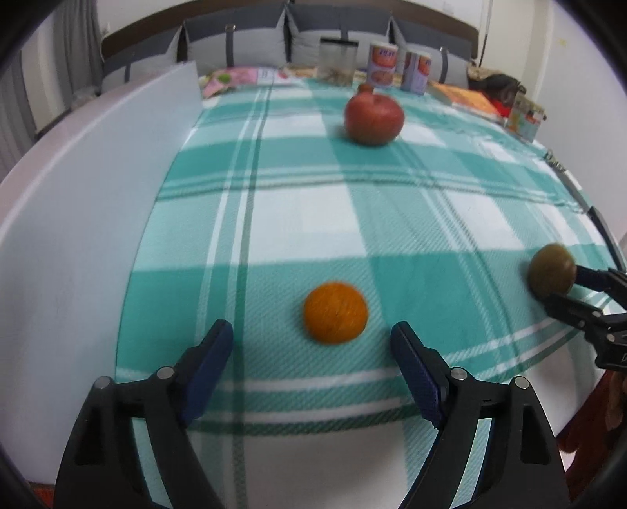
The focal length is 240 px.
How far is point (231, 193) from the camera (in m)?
0.190
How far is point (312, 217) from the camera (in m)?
0.173
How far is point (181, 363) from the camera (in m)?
0.075
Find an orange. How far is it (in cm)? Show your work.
Pixel: (336, 312)
Opposite edges: (301, 317), (368, 308)
Span in pixels = sqrt((368 - 301)^2 + (317 - 308)^2) = 68 px
Actual span: about 3.2 cm
Distance from the camera = focal length * actual span / span in pixels = 240 * 3.2 / 68 = 11.3 cm
